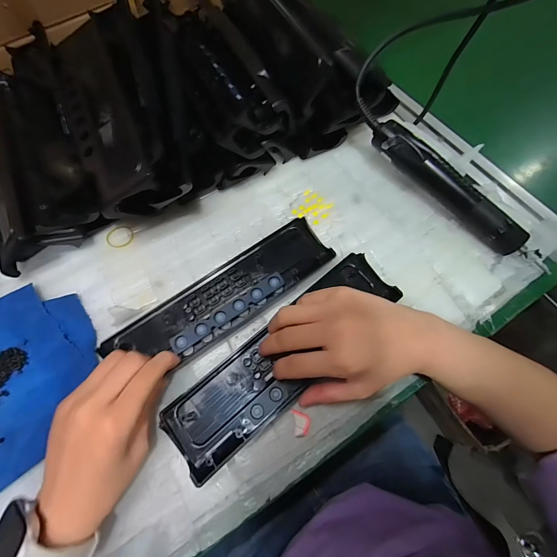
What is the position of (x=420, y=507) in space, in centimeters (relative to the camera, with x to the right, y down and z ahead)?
(15.5, 24.7, 37.8)

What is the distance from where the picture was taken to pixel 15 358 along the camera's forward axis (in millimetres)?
321

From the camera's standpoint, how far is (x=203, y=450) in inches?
11.43

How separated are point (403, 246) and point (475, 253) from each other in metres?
0.079

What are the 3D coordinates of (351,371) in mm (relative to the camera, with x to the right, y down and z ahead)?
(53, 66, 244)

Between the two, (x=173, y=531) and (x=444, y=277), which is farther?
(x=444, y=277)

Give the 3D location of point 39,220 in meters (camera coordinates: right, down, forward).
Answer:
(-0.250, -0.063, 0.329)

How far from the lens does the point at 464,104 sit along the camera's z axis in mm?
1368

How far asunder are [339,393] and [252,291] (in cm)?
12.6

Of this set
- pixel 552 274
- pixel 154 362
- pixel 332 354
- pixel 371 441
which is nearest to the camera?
pixel 332 354

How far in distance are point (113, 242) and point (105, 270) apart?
0.116 feet

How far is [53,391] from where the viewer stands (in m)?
0.312

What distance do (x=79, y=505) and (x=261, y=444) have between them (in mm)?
137

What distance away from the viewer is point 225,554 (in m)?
0.418

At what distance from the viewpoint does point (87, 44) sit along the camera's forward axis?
33.8cm

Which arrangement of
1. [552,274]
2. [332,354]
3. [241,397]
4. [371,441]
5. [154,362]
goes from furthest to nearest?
1. [371,441]
2. [552,274]
3. [241,397]
4. [154,362]
5. [332,354]

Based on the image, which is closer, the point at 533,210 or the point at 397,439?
the point at 533,210

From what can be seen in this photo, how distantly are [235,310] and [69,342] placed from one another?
16.6 centimetres

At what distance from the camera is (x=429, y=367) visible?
26.9 centimetres

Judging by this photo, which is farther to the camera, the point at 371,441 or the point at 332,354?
the point at 371,441

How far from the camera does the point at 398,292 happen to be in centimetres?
32.5

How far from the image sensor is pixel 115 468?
242 millimetres

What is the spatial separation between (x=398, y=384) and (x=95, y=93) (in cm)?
42.7
